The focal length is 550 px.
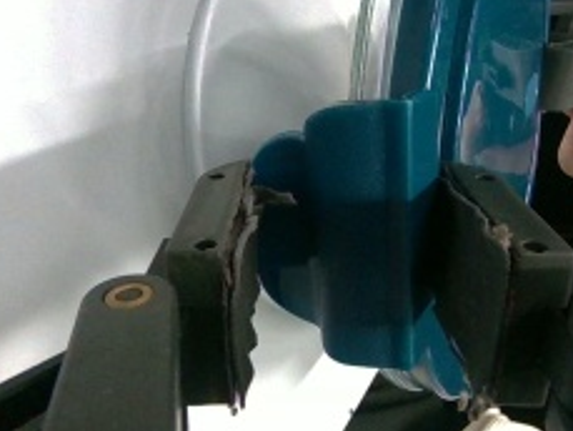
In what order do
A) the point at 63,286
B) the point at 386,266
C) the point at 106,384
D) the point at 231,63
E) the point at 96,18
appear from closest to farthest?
the point at 106,384, the point at 386,266, the point at 63,286, the point at 96,18, the point at 231,63

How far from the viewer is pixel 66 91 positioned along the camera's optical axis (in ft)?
0.449

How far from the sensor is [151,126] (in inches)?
6.13

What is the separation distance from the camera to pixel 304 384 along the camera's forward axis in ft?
0.604

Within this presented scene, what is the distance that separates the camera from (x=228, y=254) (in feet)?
0.258

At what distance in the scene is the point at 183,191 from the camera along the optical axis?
160mm

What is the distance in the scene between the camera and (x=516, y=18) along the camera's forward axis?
0.541ft

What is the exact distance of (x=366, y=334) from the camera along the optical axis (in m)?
0.102

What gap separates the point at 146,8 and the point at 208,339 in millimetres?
121

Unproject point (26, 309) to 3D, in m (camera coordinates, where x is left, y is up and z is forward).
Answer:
(0.056, -0.020, 0.119)

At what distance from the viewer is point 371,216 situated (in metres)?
0.094

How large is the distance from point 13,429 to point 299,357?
128 mm

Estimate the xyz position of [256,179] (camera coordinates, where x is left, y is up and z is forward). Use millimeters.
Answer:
(6, 7, 108)

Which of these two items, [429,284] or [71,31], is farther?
[71,31]

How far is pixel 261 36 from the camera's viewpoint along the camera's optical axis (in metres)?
0.197

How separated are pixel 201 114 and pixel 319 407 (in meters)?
0.105

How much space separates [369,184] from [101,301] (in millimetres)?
47

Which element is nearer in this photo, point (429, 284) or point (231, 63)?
point (429, 284)

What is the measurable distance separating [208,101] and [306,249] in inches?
3.24

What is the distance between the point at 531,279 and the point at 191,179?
112 millimetres

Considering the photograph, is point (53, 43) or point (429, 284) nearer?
point (429, 284)

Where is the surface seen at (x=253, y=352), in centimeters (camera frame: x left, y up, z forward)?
(1.0, -4.2, 16.9)

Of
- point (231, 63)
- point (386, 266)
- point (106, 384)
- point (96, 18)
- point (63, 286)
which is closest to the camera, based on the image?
point (106, 384)
